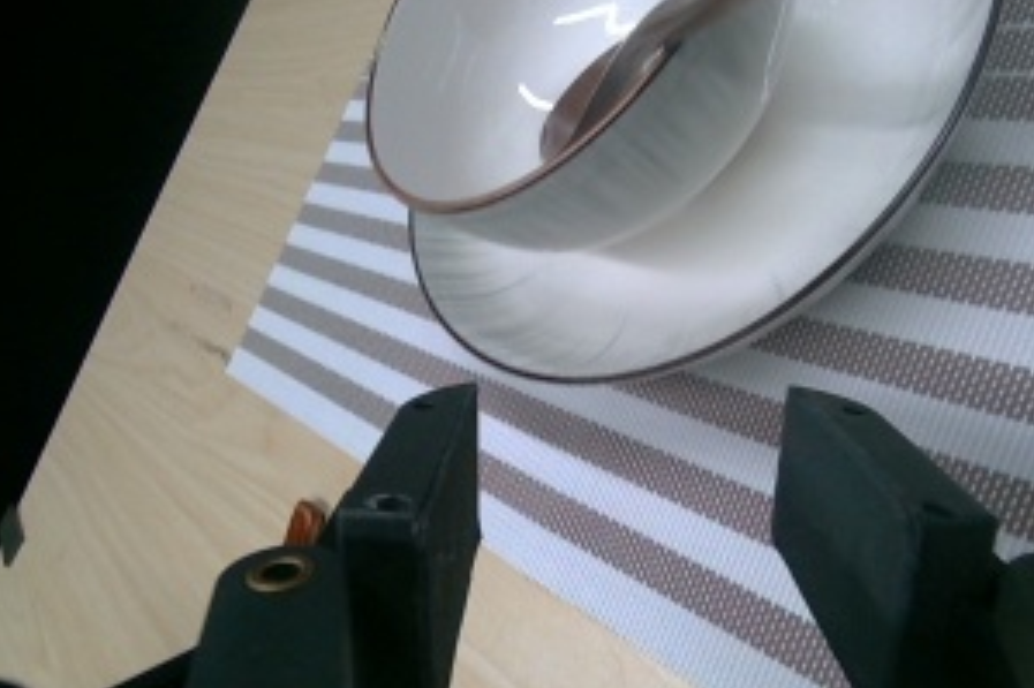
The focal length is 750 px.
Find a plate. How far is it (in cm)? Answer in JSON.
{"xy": [620, 309], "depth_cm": 21.7}
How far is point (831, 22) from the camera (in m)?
0.203
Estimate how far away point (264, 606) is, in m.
0.064
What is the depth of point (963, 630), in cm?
7.2
